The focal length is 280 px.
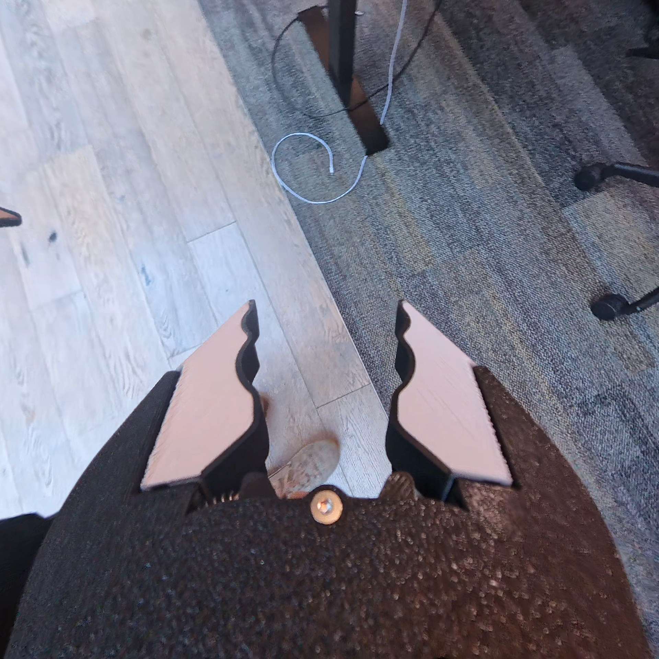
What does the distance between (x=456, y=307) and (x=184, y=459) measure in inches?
32.74

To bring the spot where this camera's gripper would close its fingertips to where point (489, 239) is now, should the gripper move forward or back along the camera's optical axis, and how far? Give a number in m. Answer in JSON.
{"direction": "forward", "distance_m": 0.662}

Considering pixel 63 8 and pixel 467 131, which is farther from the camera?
pixel 63 8

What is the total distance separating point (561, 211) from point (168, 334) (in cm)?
121.0

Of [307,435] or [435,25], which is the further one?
[435,25]

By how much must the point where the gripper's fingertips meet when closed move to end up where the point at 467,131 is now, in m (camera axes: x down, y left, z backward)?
(-0.607, -0.434, -0.714)

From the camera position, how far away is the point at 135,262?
830mm

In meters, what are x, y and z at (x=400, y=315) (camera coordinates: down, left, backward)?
(-0.006, -0.032, -0.126)

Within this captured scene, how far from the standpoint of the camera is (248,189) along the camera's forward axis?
85.3cm

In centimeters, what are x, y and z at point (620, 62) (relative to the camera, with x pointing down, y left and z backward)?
(-85.0, -92.7, -88.1)

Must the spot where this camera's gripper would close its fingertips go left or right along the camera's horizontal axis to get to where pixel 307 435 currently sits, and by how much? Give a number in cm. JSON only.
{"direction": "left", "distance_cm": 5.9}

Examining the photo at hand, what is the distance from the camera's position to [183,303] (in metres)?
0.81

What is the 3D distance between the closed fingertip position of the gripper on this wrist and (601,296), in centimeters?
99.8

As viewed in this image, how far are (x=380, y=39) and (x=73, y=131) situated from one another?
1.05 metres

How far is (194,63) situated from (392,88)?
0.66m

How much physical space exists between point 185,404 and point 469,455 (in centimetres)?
7.4

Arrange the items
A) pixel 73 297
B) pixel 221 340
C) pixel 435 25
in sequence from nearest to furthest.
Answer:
pixel 221 340, pixel 73 297, pixel 435 25

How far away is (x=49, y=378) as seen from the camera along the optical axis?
791 millimetres

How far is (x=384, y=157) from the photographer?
0.86 meters

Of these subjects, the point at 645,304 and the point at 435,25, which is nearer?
the point at 645,304

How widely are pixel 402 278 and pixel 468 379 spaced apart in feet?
2.48

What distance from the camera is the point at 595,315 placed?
77.1 centimetres

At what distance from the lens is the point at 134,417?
7.3cm

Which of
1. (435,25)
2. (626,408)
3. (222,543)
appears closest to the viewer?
(222,543)

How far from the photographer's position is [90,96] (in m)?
0.91

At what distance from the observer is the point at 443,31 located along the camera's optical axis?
920mm

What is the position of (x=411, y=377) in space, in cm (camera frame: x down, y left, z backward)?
(1.5, -2.6, -8.9)
